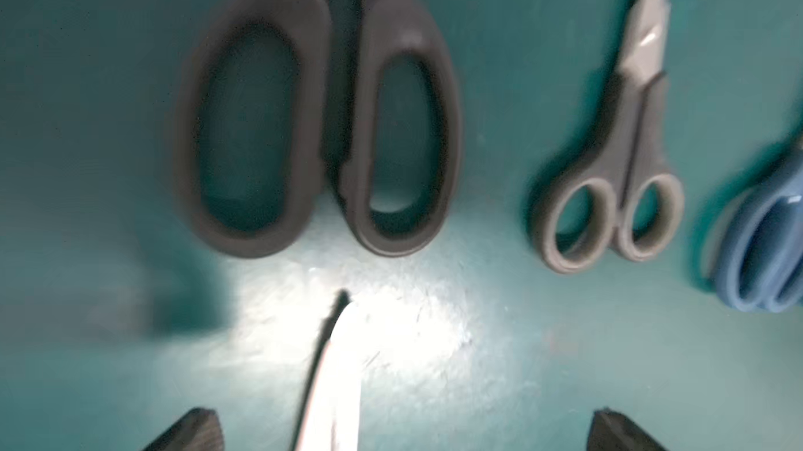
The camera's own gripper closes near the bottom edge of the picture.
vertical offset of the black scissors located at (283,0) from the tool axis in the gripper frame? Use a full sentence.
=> The TCP, moving up or down in the end effector's frame to center on the black scissors located at (283,0), needs to go 8.9 cm up.
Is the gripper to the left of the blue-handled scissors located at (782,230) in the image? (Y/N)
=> Y
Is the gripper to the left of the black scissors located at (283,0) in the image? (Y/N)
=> N
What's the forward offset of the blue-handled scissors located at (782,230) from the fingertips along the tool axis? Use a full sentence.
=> Counting only the direction the gripper points, the blue-handled scissors located at (782,230) is ahead of the jaw tips by 8.4 cm.
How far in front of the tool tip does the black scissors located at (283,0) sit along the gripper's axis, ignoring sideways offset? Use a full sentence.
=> In the pointing direction, the distance still to close between the jaws and the black scissors located at (283,0) is 3.5 cm.
